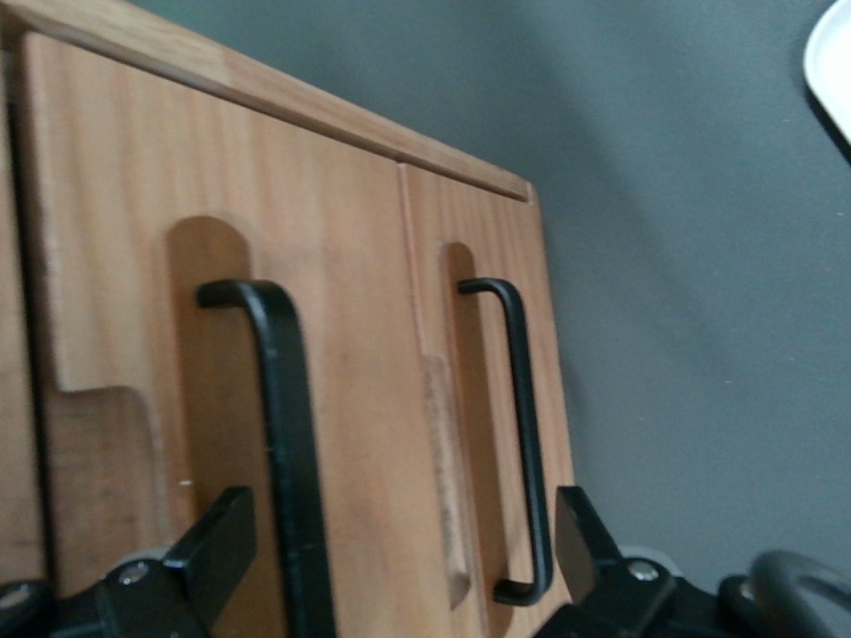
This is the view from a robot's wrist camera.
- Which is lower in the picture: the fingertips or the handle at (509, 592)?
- The handle at (509, 592) is lower in the picture.
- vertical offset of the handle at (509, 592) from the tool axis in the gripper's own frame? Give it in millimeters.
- Move 91 mm down.
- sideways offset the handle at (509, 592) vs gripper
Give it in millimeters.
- Looks like 48 mm to the right.
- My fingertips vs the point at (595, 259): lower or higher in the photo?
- In the photo, the fingertips appear lower than the point at (595, 259).
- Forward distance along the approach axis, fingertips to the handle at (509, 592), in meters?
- 0.083 m.
